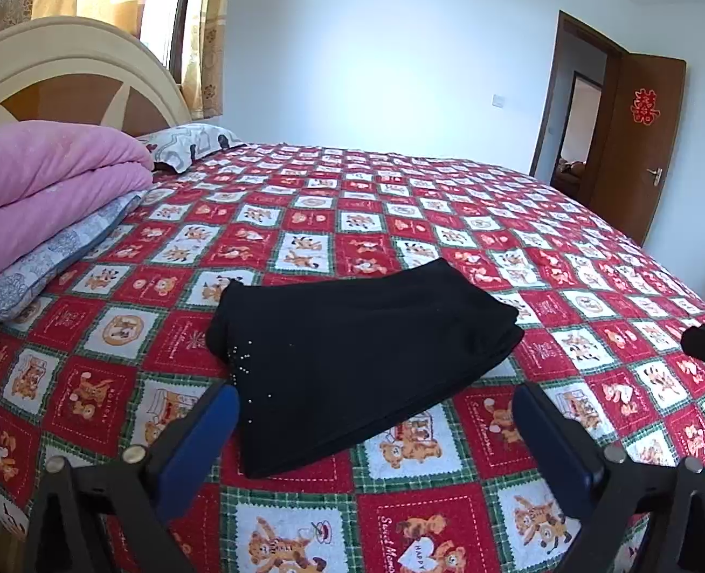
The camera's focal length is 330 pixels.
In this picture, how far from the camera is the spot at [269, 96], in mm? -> 1994 millimetres.
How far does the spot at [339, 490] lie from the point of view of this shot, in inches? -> 7.9 inches.
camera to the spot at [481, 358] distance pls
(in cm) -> 29.7 centimetres.
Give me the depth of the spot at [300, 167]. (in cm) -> 97.3 centimetres.
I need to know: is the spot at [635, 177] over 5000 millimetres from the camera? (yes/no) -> No.
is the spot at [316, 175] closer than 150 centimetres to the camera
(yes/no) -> Yes.
